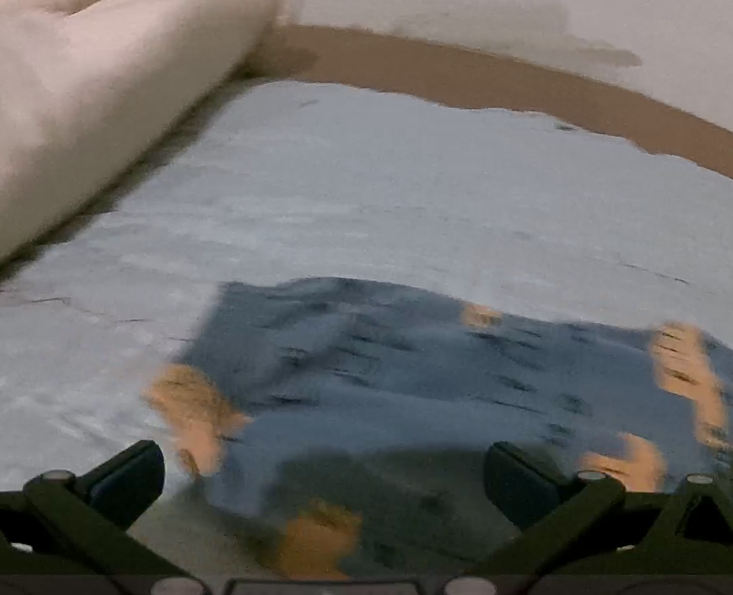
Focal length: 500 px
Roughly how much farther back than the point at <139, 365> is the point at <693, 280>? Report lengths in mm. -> 96
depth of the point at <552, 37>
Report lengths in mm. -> 1162
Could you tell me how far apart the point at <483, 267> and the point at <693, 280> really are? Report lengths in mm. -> 180
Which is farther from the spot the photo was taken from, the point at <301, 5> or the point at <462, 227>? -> point at <301, 5>
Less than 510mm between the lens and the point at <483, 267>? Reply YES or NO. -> YES
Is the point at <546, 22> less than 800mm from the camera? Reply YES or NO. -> NO
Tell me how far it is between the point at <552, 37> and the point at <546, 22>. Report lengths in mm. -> 43
